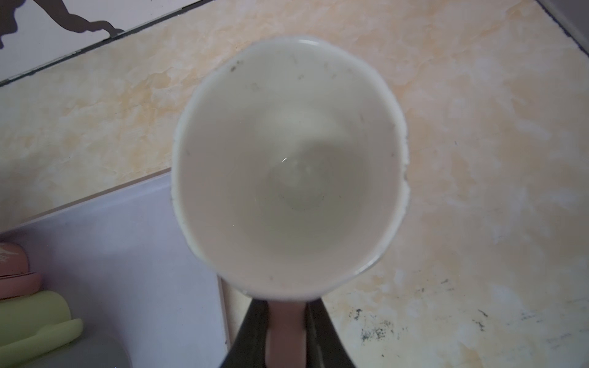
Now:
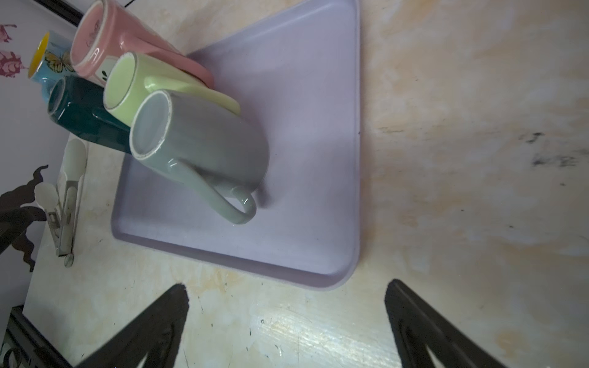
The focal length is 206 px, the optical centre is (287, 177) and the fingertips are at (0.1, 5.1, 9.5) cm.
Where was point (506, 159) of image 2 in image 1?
[345, 337]
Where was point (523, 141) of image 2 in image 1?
[352, 318]
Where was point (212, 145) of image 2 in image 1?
out of view
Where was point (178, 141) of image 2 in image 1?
out of view
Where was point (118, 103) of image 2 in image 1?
out of view
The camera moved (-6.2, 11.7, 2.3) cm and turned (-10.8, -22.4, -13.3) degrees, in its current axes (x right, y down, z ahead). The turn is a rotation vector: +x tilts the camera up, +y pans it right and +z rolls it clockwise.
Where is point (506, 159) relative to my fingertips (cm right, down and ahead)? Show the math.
Same point in image 1: (345, 337)
Lens distortion: small
Corrected for the turn = (345, 337) rotated by (10.8, 22.4, 13.3) degrees = (393, 319)
Parallax in y = 319 - 159 = 160 px
Pixels from centre = 319 - 177 = 142 px
Depth = (focal length * move down - pixels from centre * move ahead) / parallax = (206 * 11.7 - 142 * 2.3) / 160 = (2410.2 - 326.6) / 160 = 2083.6 / 160 = 13.0 cm
Right of the camera: about 13.9 cm
Down from the camera: about -1.0 cm
From the fingertips = (right, down, depth) - fingertips = (13.9, -1.0, 13.0) - (0.1, 5.1, 9.5) = (13.8, -6.1, 3.5) cm
Between the fingers? no
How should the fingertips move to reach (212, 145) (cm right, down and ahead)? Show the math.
Same point in image 1: out of view, so can't triangulate
Depth: about 16.5 cm
Right of the camera: about -6.0 cm
Down from the camera: about -2.4 cm
From the fingertips = (right, down, depth) - fingertips = (-6.0, -2.4, 16.5) - (0.1, 5.1, 9.5) = (-6.1, -7.5, 7.0) cm
Between the fingers? no
